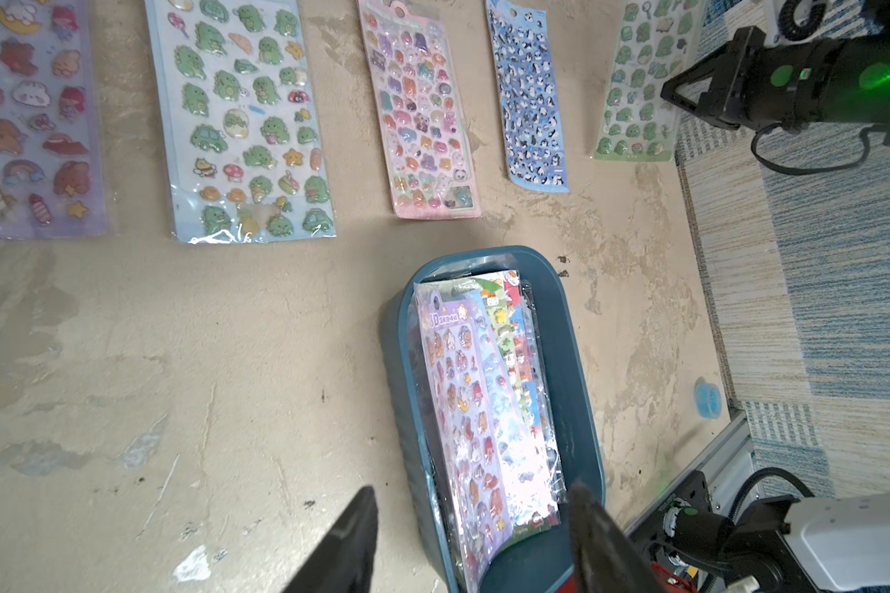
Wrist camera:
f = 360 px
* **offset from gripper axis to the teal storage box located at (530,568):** Right 43 mm, down 218 mm
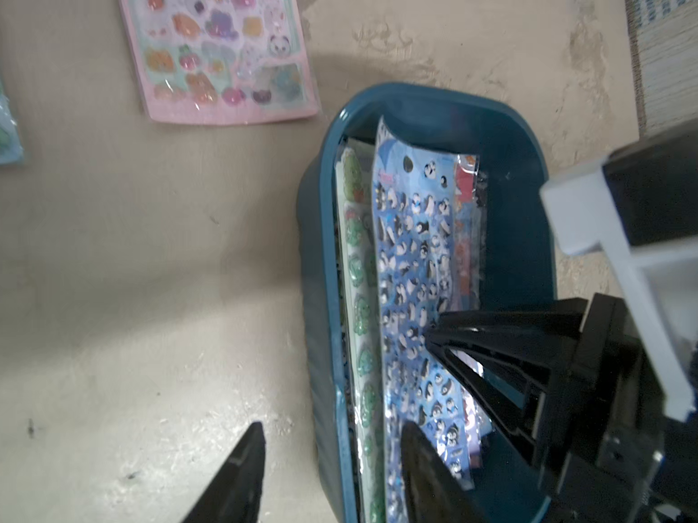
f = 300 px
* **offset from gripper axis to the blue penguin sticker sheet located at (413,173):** Right 48 mm, up 50 mm
